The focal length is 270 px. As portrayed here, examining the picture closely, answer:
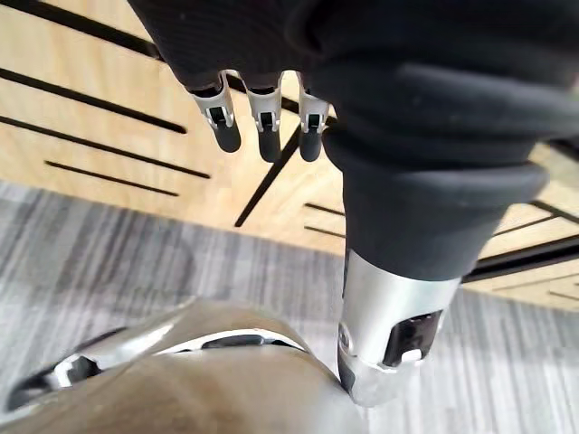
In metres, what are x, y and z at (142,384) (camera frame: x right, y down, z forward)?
(-0.068, 0.070, 0.120)

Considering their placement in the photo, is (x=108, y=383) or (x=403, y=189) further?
(x=108, y=383)

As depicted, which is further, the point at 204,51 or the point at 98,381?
the point at 98,381

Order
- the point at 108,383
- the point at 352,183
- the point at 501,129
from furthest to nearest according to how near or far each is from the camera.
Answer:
the point at 108,383
the point at 352,183
the point at 501,129

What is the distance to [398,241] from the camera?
0.075 metres

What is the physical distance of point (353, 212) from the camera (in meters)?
0.081

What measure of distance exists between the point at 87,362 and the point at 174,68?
0.228 metres

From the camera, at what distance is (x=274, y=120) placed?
0.166 m

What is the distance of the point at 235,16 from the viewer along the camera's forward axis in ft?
0.206

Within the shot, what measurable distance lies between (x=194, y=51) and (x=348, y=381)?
13.6cm

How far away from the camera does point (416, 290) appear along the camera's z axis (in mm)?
83

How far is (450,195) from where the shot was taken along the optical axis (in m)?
0.061

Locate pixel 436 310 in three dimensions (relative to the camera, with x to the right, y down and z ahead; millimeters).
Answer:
(45, 27, 88)

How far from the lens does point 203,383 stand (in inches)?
4.87

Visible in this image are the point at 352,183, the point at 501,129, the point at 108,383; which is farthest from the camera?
the point at 108,383

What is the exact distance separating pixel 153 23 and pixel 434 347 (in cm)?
105.6

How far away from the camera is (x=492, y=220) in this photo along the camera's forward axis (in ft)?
0.227

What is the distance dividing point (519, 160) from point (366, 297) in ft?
0.185

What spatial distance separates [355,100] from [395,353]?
0.285 feet

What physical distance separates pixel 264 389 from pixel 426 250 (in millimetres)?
101

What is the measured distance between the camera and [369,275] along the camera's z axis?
8.8 cm

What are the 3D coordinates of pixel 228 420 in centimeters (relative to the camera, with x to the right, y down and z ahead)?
(-2.7, 7.7, 10.8)
